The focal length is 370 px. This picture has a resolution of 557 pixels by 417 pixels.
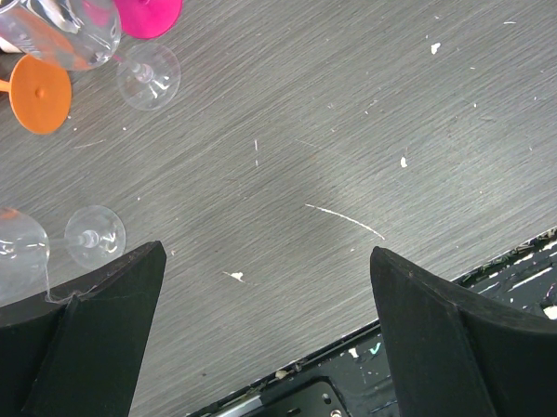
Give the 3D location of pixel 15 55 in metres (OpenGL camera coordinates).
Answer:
(-0.281, 0.164, -0.380)

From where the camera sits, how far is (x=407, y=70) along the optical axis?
13.09 inches

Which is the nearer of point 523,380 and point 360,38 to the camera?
point 523,380

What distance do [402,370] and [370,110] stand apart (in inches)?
10.57

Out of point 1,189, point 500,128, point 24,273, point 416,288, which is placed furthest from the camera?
point 1,189

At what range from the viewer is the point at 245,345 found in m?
0.355

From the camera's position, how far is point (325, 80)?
342 mm

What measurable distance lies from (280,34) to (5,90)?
0.268m

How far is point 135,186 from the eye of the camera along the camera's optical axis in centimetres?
36.7

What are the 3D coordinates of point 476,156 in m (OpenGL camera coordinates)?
(0.177, 0.046, -0.326)

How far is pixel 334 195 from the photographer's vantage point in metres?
0.342

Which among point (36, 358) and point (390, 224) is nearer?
point (36, 358)

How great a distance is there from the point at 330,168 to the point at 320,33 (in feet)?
0.417

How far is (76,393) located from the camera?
3.20 inches

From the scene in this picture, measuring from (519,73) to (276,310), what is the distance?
30.6cm

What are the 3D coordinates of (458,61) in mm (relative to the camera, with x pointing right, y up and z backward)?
(162, 132, -327)

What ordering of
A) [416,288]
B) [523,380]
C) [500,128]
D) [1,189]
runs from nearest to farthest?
[523,380]
[416,288]
[500,128]
[1,189]

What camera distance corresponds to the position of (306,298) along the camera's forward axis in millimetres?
347

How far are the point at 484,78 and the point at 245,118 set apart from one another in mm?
219

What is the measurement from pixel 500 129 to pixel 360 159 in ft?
0.408

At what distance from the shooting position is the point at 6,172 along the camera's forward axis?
385mm

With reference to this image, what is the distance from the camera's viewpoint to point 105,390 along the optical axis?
9.6 cm

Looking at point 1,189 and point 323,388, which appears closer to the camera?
point 323,388
